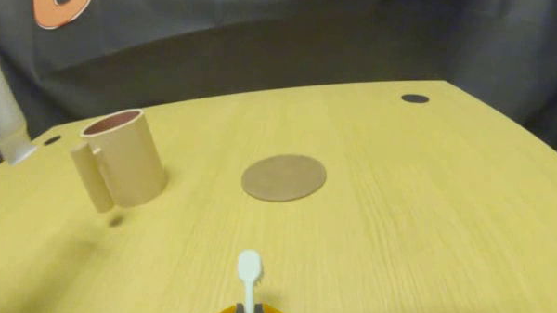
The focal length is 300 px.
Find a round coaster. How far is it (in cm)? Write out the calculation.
Pixel: (283, 177)
Edges: (241, 178), (325, 178)
Span in the image = 325 − 241 = 84 px
Real span ≈ 9.5 cm
Depth = focal length × real span / span in the image = 300 × 9.5 / 84 = 33.9 cm
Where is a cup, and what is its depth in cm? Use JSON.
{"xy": [121, 158], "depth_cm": 29.4}
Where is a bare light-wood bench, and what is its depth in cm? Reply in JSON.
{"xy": [402, 222], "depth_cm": 24.0}
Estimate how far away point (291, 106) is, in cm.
54.2
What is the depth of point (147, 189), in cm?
32.9
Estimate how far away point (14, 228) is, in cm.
32.1
